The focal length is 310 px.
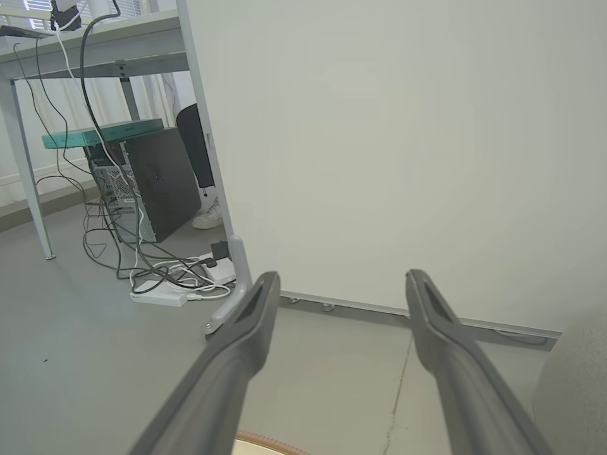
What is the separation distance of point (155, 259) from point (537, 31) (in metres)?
1.361

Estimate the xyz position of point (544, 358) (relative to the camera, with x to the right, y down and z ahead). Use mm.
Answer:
(550, 302, 651)

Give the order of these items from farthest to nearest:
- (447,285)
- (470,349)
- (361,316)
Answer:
(361,316) → (447,285) → (470,349)

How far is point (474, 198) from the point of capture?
58.3cm

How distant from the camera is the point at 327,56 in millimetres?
574

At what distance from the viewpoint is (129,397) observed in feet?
2.331

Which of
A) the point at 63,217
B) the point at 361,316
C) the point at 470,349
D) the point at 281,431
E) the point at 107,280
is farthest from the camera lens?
the point at 63,217

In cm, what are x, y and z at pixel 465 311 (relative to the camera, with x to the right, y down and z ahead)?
(37.6, 19.7, 69.3)

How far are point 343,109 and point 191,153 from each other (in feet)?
3.465

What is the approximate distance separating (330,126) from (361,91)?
3.63 inches

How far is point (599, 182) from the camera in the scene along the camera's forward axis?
486mm

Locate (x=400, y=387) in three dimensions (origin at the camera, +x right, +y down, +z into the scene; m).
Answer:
(0.202, 0.337, 0.634)

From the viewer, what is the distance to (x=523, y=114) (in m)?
0.492

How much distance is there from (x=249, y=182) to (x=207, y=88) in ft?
0.729

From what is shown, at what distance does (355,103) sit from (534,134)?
32.4 centimetres

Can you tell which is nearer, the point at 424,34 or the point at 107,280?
the point at 424,34

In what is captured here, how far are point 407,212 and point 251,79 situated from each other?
427 mm

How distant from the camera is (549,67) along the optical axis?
450mm

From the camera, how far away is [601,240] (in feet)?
1.709

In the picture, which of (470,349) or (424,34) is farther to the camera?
(424,34)

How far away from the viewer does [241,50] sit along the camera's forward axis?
631mm

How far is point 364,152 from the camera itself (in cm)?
62.9

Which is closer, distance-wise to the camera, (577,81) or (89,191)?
(577,81)
